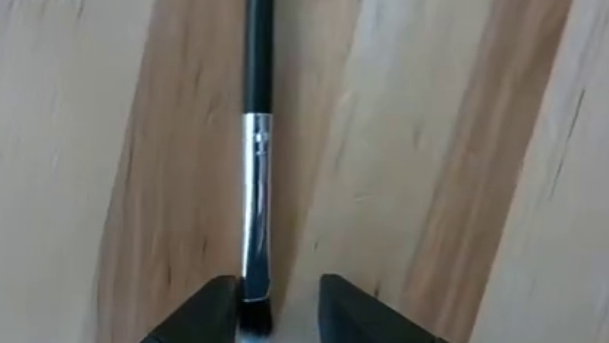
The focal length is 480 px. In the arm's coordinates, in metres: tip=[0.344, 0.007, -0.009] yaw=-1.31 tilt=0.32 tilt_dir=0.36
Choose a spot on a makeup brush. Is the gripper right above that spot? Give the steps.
Makeup brush: pixel (258, 170)
Spot straight below the gripper: (285, 301)
Error right in the picture ~ -0.006 m
Error up in the picture ~ 0.029 m
Picture right, in the arm's axes = (cos(yaw), sin(yaw)) = (cos(-1.31), sin(-1.31)) = (0.258, -0.966)
Picture up, in the arm's axes = (-sin(yaw), cos(yaw)) = (0.966, 0.258)
Move = error right * picture right + error up * picture up = -0.006 * (0.258, -0.966) + 0.029 * (0.966, 0.258) = (0.026, 0.013) m
Goal = tip + move = (0.344, 0.007) + (0.026, 0.013) = (0.370, 0.020) m
Length of the move = sqrt(0.026**2 + 0.013**2) = 0.029 m
Lined up (within 0.02 m)? 0.029 >= 0.02, so no
